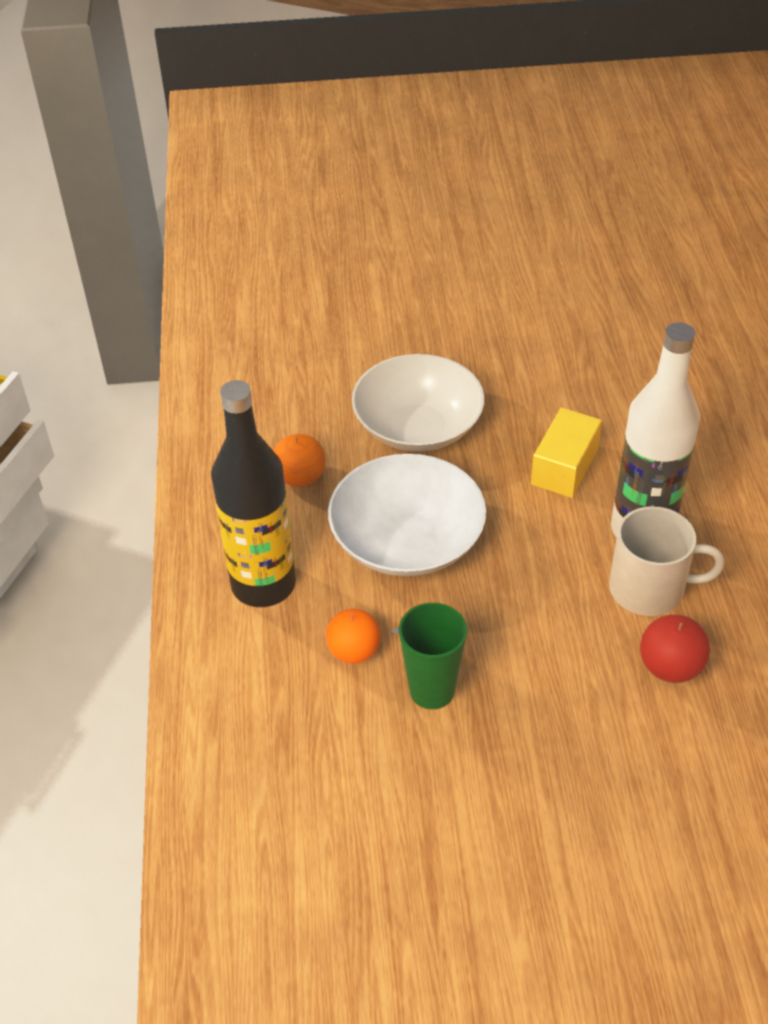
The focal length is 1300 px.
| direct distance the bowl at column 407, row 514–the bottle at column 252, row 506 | 0.27 meters |
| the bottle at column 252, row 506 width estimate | 0.07 meters |
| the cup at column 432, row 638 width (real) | 0.06 meters |
